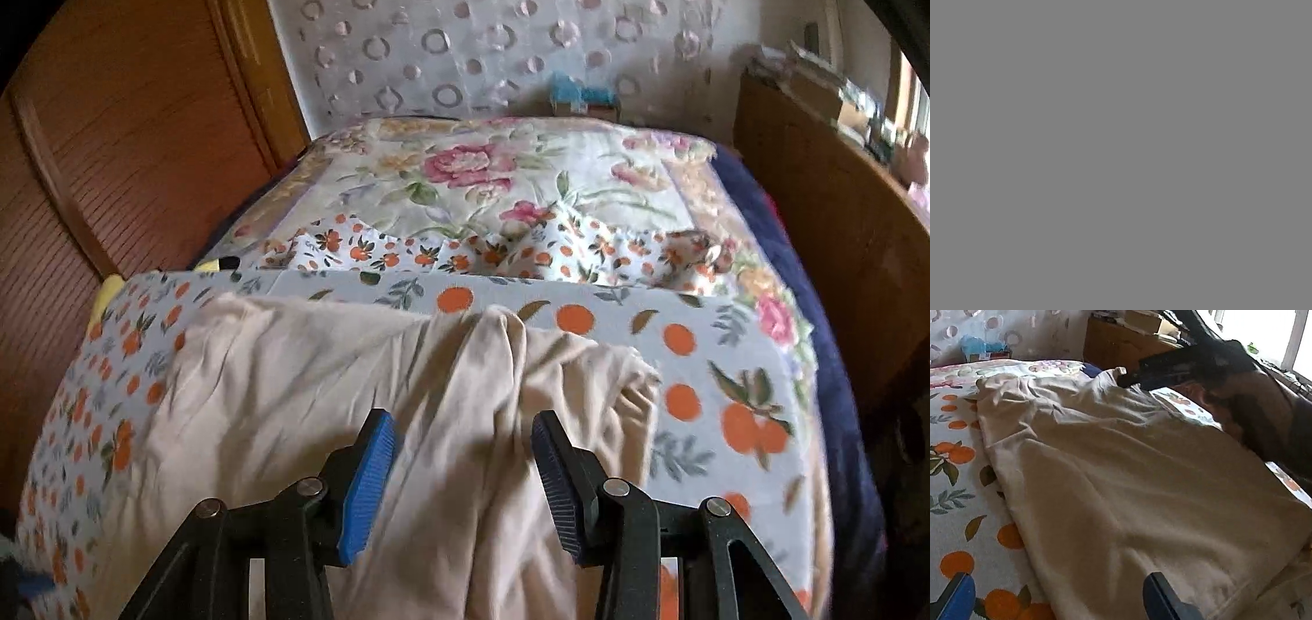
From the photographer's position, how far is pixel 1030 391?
299mm

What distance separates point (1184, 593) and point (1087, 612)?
0.186ft

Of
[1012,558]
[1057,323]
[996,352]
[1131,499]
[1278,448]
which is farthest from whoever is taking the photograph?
[1057,323]

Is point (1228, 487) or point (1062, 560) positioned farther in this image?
point (1228, 487)

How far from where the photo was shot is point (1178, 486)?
22.3 centimetres

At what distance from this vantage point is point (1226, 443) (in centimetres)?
28.5

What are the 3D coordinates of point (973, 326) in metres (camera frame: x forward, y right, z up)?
(1.584, -0.932, 0.999)

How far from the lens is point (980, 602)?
0.374 feet

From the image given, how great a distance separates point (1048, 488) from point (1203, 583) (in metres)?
0.12

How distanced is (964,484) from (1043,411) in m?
0.11

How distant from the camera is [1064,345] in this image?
2.07 m

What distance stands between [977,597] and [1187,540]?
0.13 metres

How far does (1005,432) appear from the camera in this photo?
233 mm

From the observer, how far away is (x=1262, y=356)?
1638 mm

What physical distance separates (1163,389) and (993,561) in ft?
1.51

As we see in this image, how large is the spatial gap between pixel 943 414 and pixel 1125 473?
20.0cm

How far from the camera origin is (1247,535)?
199 mm

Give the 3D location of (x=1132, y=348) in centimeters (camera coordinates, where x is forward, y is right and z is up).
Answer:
(182.9, 10.9, 79.4)

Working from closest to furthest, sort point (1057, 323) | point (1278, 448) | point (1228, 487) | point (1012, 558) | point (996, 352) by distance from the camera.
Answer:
point (1012, 558) < point (1228, 487) < point (1278, 448) < point (996, 352) < point (1057, 323)

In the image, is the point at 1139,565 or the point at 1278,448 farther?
the point at 1278,448

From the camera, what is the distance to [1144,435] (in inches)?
10.52

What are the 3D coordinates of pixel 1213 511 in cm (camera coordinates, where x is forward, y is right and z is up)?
(21.0, 7.3, -3.3)

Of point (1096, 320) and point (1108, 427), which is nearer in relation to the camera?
point (1108, 427)
